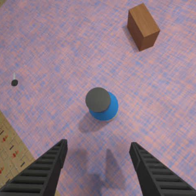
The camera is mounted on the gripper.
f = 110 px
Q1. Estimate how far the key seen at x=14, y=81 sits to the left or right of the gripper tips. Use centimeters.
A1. 26.7 cm to the left

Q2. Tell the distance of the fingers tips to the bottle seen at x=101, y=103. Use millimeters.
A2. 54 mm

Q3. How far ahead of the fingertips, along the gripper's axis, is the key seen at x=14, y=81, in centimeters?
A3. 24.4 cm

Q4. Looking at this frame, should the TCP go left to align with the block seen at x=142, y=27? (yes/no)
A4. no

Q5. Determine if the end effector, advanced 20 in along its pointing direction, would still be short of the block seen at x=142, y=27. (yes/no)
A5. no

